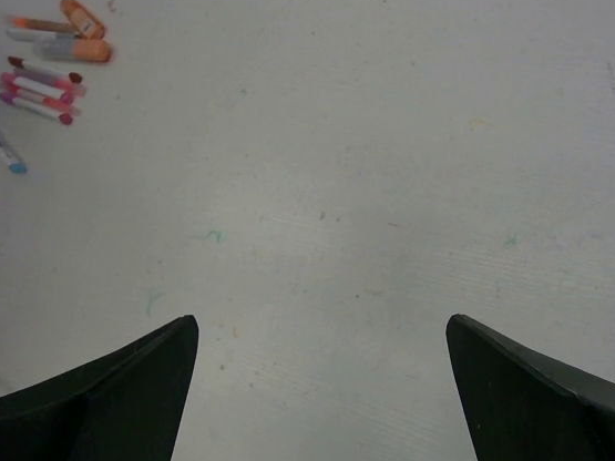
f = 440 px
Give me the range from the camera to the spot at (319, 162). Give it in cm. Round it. Maybe 40 cm.
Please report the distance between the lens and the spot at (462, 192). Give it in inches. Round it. Somewhere near 14 in.
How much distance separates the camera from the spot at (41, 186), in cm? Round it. Estimated at 51 cm.
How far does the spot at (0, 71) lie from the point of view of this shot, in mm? Somewhere near 578 mm.
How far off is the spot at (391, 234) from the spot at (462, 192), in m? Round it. Roughly 0.07 m in a straight line.
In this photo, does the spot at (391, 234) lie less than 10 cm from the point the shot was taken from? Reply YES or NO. NO
